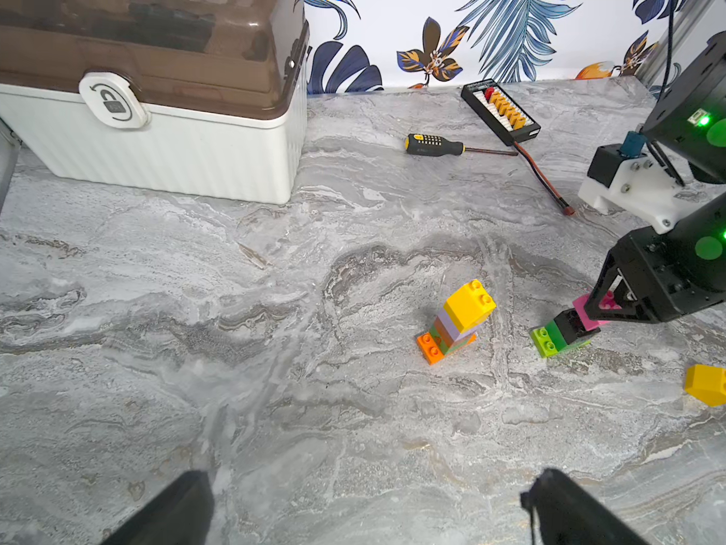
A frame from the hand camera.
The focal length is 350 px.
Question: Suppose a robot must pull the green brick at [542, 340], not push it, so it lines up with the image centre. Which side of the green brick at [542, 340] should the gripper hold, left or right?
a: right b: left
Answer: b: left

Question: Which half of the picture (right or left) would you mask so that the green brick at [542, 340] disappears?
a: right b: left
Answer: a: right

